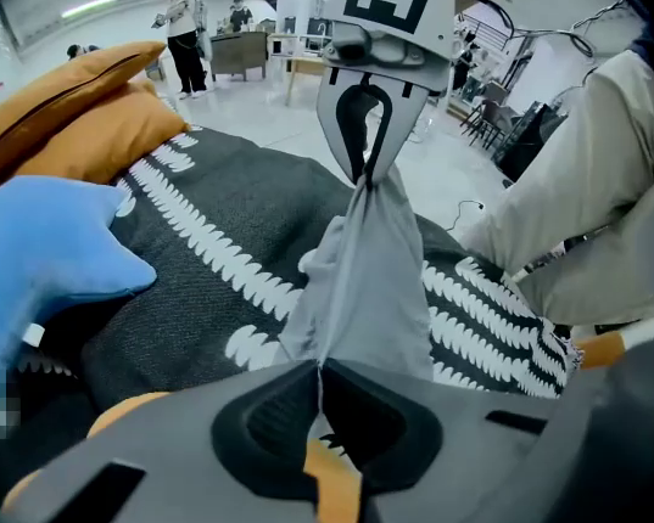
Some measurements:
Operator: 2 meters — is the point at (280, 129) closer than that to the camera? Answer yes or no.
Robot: yes
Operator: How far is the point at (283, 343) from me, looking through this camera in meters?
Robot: 0.180 meters
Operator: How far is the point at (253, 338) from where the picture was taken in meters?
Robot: 0.185 meters
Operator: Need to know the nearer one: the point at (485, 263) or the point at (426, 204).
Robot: the point at (485, 263)
